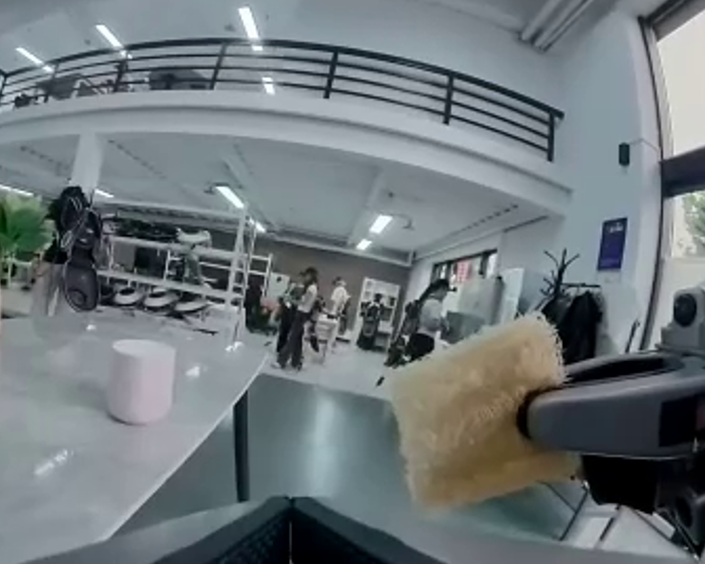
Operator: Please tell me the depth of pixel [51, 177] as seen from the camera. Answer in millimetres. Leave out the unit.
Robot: 3420
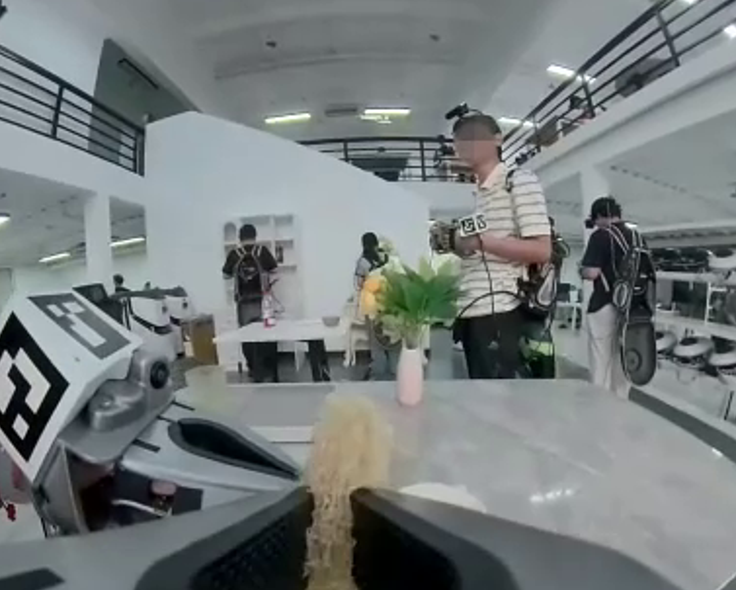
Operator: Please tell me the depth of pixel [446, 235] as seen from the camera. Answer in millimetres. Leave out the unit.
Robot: 1105
